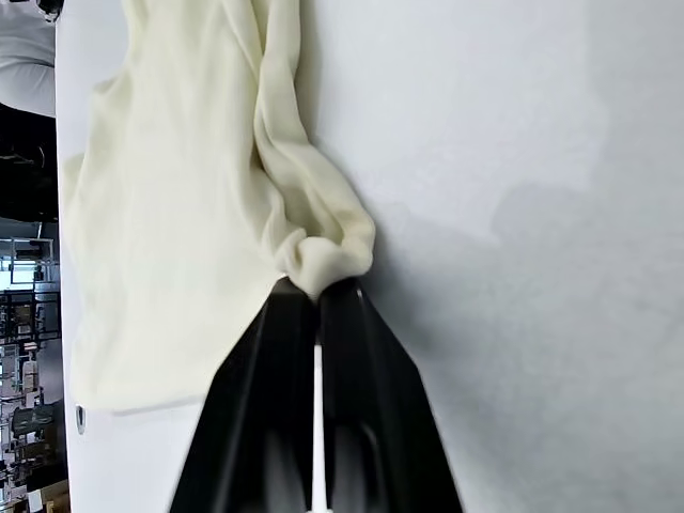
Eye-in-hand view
Q: Compare the depth of the point at (314, 112) and the point at (470, 93). Which is farther?
A: The point at (314, 112).
Q: I need to know: is the point at (326, 461) nearer the camera than the point at (128, 286) is?
A: Yes.
Q: is the point at (468, 270) behind the point at (114, 208) depth-wise
A: No.
Q: What's the distance to the point at (270, 81) from the camera position?
A: 10 centimeters.
Q: Distance, the point at (128, 286) to the point at (314, 112)?
A: 20 centimeters.
